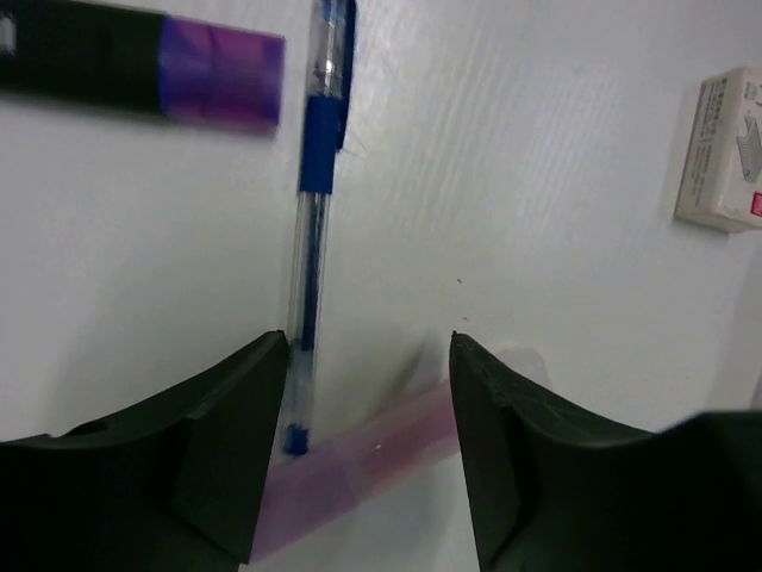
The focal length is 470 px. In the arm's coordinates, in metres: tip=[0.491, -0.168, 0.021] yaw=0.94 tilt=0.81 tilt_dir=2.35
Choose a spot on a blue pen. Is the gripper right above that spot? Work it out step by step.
Blue pen: pixel (329, 88)
Spot straight below the gripper: (361, 339)
Error right in the image: about -0.010 m
Error up in the image: about 0.081 m
Image right, in the arm's axes = (cos(yaw), sin(yaw)) = (cos(0.94), sin(0.94)) = (0.590, 0.808)
Image up, in the arm's axes = (-sin(yaw), cos(yaw)) = (-0.808, 0.590)
Move = error right * image right + error up * image up = -0.010 * (0.590, 0.808) + 0.081 * (-0.808, 0.590) = (-0.071, 0.040) m
Goal = tip + move = (0.491, -0.168) + (-0.071, 0.040) = (0.420, -0.128) m
Length of the move = sqrt((-0.071)^2 + 0.040^2) = 0.081 m
Lined up (within 0.02 m)? 0.081 >= 0.02, so no
